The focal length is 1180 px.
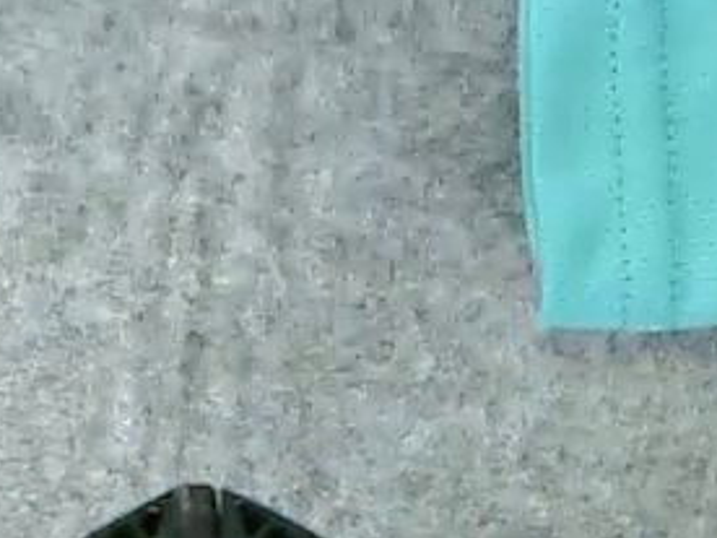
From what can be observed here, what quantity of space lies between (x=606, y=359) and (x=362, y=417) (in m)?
0.04

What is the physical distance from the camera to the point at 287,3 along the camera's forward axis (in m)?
0.18

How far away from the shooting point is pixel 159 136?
18.1 cm

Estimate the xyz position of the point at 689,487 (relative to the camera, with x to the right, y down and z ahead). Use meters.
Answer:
(0.055, 0.036, 0.200)

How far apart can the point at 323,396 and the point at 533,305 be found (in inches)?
1.45

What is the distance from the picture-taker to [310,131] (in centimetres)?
18.1

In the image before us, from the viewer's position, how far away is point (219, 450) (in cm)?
19.4

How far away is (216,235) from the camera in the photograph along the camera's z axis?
185mm

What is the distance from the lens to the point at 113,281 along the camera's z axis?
7.32 inches

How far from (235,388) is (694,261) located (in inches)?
2.92

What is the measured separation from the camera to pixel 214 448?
7.64 inches

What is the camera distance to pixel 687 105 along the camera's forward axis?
0.18 meters

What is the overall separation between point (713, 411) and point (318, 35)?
8.8cm

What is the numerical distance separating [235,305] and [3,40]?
0.176 ft

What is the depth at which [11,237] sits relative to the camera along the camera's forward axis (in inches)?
7.23

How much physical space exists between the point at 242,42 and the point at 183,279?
0.04 meters

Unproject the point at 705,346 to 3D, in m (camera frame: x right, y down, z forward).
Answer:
(0.055, 0.013, 0.194)

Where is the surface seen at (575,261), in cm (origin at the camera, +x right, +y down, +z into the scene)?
(3.3, -0.1, 18.3)
